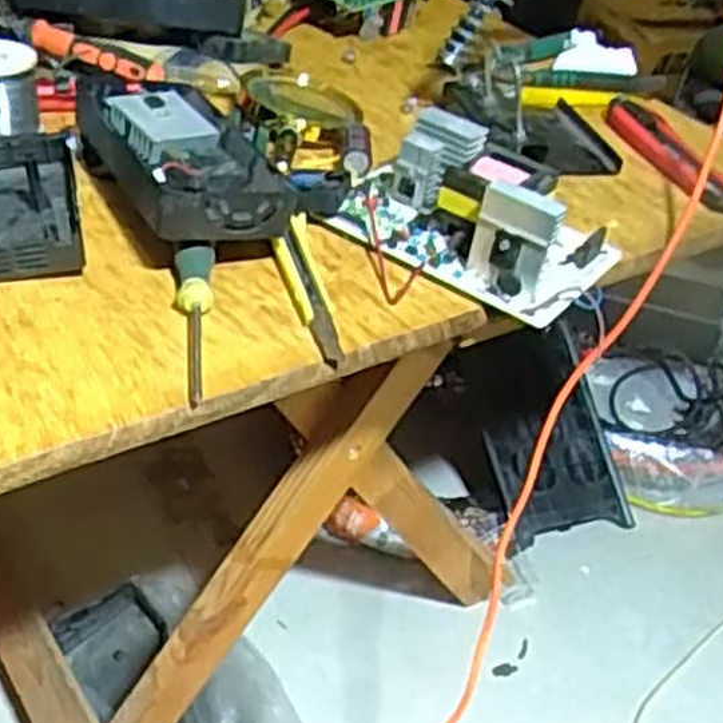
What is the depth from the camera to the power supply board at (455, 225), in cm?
57.7
